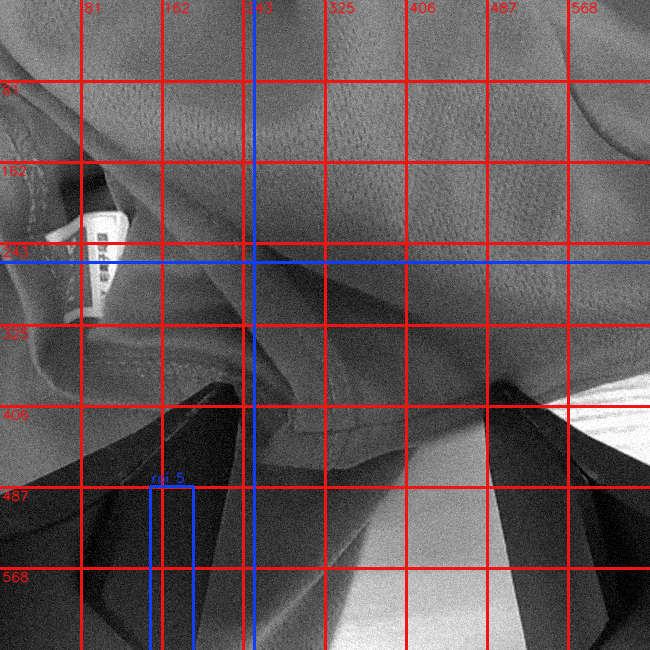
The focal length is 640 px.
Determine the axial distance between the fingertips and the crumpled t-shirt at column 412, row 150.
17 millimeters
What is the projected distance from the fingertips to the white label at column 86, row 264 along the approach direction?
26 millimeters
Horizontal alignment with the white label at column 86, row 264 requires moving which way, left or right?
left
